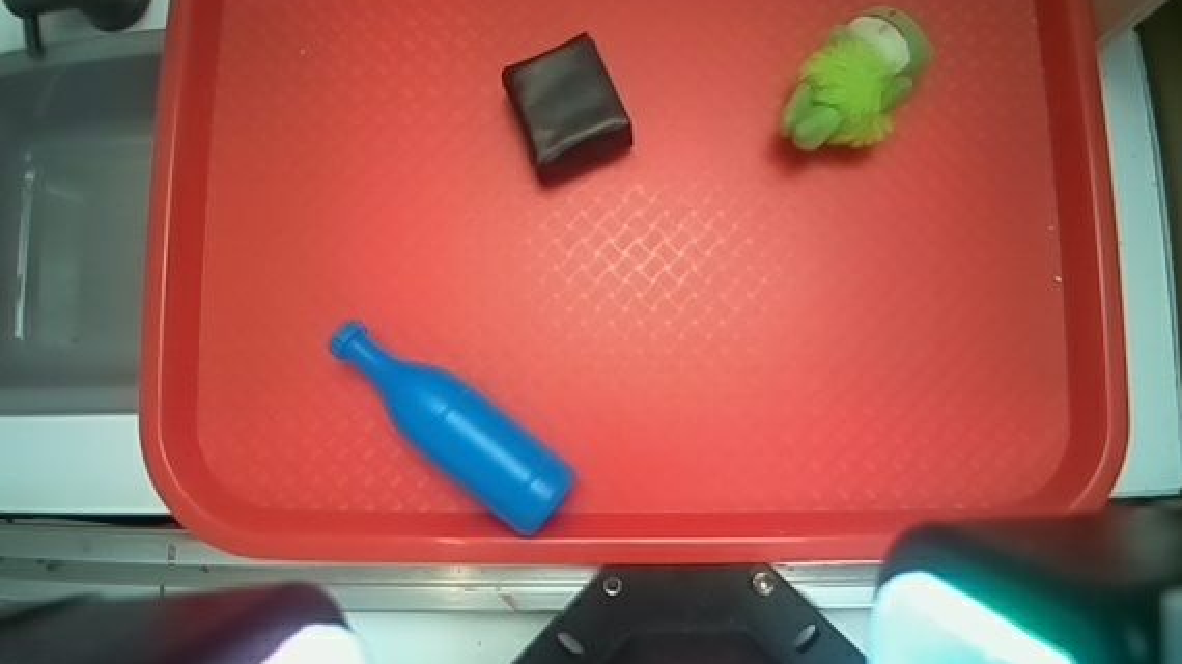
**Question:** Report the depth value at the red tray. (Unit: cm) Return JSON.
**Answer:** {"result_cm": 29.2}

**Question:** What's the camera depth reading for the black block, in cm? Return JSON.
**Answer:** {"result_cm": 28.0}

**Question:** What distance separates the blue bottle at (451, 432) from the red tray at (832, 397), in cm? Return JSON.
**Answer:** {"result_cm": 15.9}

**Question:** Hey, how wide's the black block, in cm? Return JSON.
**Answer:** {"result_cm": 4.3}

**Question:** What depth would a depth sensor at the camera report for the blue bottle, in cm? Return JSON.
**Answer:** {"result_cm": 26.6}

